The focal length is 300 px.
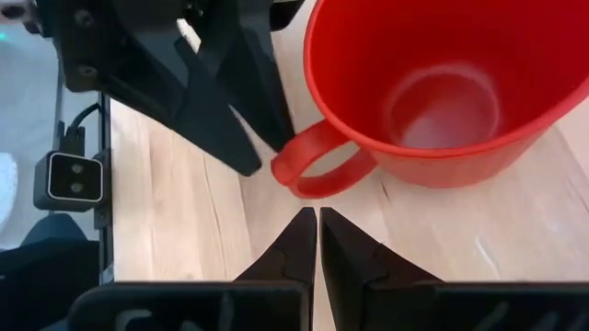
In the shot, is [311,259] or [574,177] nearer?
[311,259]

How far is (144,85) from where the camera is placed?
11.5cm

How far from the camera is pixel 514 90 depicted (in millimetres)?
133

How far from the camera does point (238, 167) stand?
0.377 ft

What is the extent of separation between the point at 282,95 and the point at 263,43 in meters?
0.023

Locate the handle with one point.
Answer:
(313, 165)

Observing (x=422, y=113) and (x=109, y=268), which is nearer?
(x=422, y=113)

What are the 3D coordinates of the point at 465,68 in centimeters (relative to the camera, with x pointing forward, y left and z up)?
(15.3, -8.9, 5.1)

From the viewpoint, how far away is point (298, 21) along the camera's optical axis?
0.228 m

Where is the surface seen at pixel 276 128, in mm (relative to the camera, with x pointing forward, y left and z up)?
(124, 6, 16)

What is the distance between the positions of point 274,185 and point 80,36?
13.7 cm

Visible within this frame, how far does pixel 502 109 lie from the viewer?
0.144 m

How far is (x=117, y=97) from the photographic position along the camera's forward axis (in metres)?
0.124

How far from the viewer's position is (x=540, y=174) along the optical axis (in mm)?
143

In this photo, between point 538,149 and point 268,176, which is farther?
point 268,176

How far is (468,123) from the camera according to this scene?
15.4cm

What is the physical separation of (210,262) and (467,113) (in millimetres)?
192

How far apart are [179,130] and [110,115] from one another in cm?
25.5
